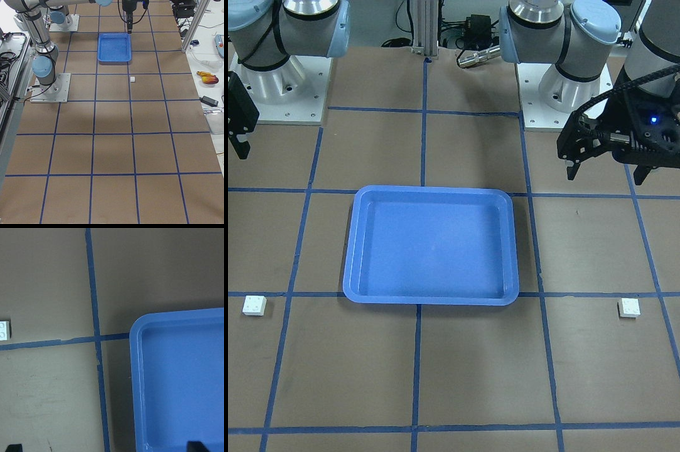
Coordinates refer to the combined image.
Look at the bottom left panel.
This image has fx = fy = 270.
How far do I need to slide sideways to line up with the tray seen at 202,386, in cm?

Right by 19.6 cm.

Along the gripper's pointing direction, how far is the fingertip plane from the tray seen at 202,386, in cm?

30.7 cm.

